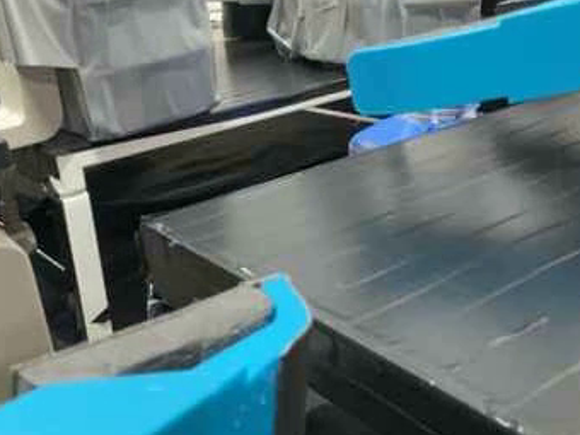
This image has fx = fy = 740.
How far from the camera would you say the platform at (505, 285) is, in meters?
The depth of the platform at (505, 285) is 0.216 meters.
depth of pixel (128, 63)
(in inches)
The camera is separated from pixel (128, 63) by 15.1 inches.
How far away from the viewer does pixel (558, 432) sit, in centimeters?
Pixel (558, 432) is at a depth of 15.7 centimeters.
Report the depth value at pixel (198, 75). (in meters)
Relative to the camera, pixel (198, 75) sits at a depth of 0.414 meters.
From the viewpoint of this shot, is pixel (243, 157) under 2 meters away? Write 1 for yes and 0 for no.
1
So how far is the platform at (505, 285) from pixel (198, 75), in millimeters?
The estimated distance from pixel (198, 75) to the platform at (505, 285) is 247 millimeters.
